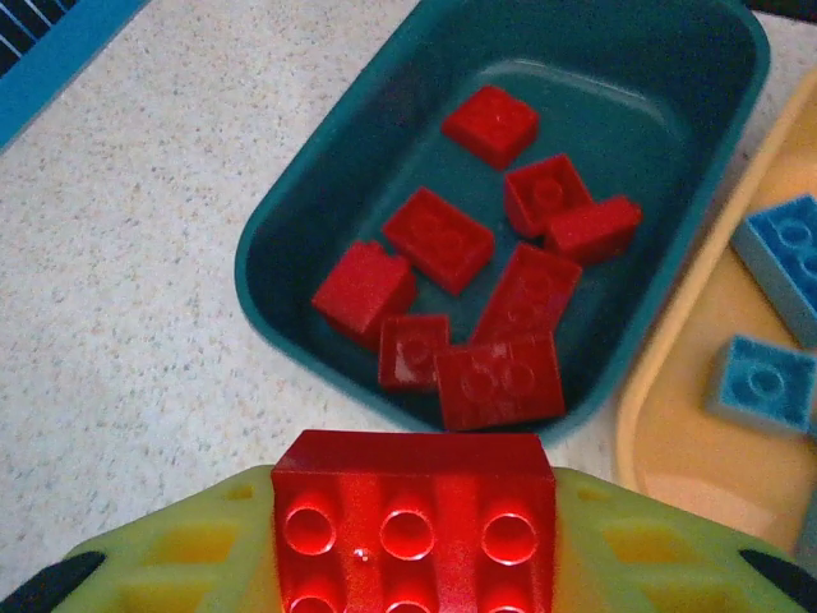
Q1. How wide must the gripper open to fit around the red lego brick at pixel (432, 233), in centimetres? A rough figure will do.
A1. Around 3 centimetres, I'd say.

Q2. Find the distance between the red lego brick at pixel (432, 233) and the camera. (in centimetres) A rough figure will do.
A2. Close to 25 centimetres.

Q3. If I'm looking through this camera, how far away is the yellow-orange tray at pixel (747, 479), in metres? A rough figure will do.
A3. Around 0.21 metres.

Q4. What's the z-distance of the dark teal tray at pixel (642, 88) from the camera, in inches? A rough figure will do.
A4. Somewhere near 11 inches.

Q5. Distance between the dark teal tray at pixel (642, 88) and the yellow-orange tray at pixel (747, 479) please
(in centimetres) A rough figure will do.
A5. About 21 centimetres apart.

